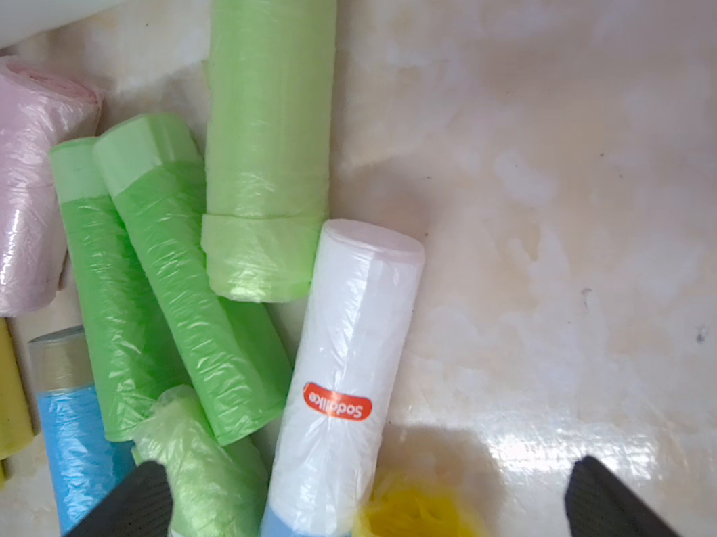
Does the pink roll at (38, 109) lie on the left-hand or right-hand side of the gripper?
Left for the pink roll at (38, 109).
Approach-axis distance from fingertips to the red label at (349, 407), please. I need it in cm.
About 6.9 centimetres along the axis.
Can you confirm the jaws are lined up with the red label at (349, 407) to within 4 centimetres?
nope
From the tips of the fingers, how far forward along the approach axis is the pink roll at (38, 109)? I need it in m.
Estimated 0.174 metres.
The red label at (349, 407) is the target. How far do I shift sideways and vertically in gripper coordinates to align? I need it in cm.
Move 0.5 centimetres left and 5.2 centimetres down.
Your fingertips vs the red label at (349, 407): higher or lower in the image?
In the image, the fingertips appear lower than the red label at (349, 407).
